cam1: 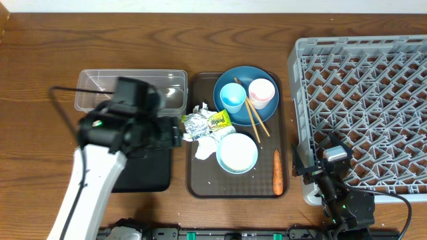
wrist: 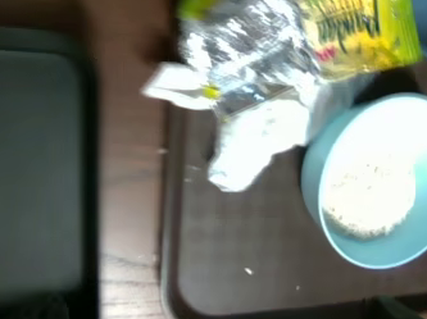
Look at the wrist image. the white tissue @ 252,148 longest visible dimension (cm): 7.4
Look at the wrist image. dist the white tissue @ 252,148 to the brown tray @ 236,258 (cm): 8.6
